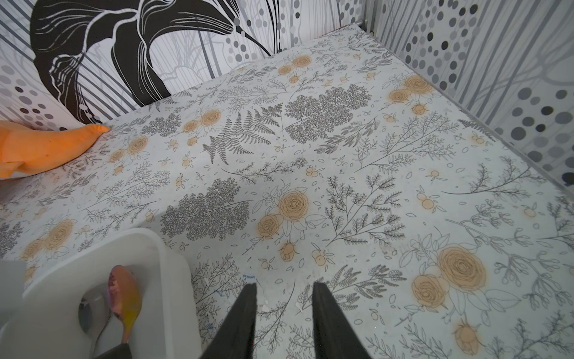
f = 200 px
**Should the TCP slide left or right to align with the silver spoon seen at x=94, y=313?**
left

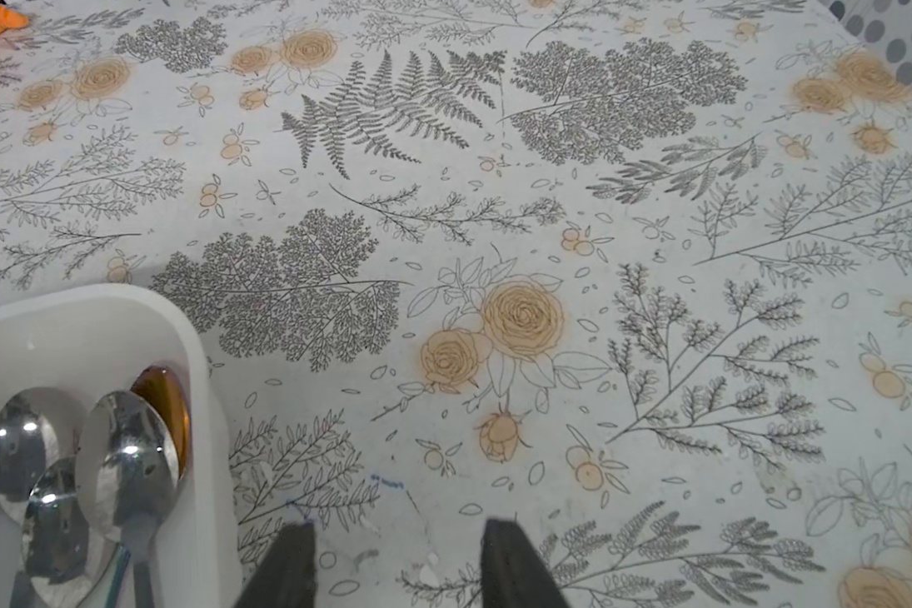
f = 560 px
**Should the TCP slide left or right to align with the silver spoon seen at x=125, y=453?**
left

